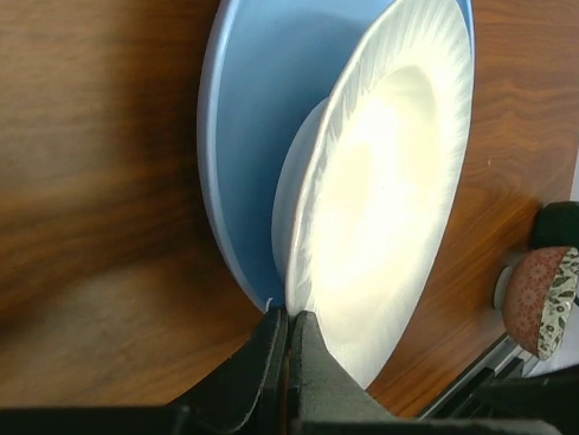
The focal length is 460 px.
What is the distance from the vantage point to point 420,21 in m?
0.168

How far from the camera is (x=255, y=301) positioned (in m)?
0.173

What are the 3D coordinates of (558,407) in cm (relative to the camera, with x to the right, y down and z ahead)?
(16.5, 11.6, 26.5)

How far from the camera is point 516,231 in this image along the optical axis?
47.0 cm

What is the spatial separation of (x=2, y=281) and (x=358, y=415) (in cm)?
12.6

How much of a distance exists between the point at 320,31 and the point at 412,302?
0.139m

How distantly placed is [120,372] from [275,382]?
0.115m

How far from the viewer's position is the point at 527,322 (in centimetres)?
40.5

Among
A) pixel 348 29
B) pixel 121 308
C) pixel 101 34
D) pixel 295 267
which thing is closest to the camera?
pixel 295 267

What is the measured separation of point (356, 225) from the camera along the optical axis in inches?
8.55

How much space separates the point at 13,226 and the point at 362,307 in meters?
0.142

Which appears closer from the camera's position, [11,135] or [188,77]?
[11,135]

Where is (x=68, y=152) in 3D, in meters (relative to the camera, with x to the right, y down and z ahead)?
(-0.071, -0.021, 0.155)

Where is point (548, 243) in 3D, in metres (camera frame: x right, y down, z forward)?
(0.285, 0.028, 0.488)

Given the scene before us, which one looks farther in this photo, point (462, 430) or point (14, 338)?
point (14, 338)

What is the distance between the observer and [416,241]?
24.0 centimetres

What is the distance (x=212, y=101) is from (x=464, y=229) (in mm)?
287

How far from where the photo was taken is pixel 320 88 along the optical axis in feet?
0.692

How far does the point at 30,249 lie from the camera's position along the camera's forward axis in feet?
0.496

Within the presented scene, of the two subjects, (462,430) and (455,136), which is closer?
(462,430)

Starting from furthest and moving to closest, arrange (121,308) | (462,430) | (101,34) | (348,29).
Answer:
(348,29) > (121,308) > (101,34) > (462,430)

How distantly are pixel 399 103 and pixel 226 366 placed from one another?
0.147 m

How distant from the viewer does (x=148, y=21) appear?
16.6cm
